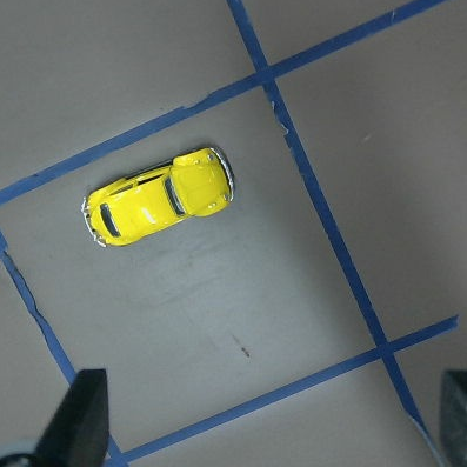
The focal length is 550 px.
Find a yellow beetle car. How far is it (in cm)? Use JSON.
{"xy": [139, 205], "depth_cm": 38.2}
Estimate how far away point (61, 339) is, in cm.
44.3
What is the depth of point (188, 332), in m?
0.44
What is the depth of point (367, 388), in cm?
44.8
